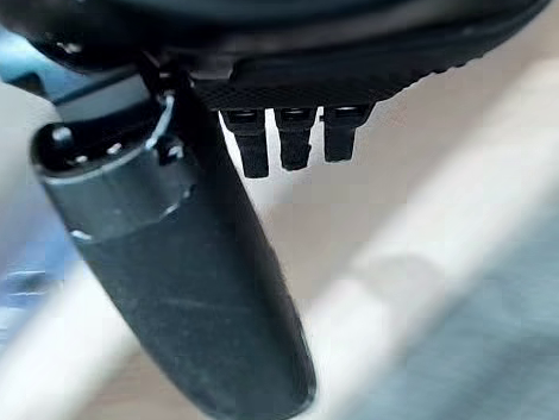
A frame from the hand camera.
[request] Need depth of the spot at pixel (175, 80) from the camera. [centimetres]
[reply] 6.0 centimetres.
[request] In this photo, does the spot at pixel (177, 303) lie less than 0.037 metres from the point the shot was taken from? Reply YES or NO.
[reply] NO.
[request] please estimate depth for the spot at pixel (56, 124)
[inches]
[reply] 2.4 inches.
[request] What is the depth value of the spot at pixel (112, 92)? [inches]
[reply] 2.2 inches.
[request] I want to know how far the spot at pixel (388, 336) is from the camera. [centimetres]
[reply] 47.9 centimetres.
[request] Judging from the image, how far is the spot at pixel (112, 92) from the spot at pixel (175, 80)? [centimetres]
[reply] 1.1 centimetres.
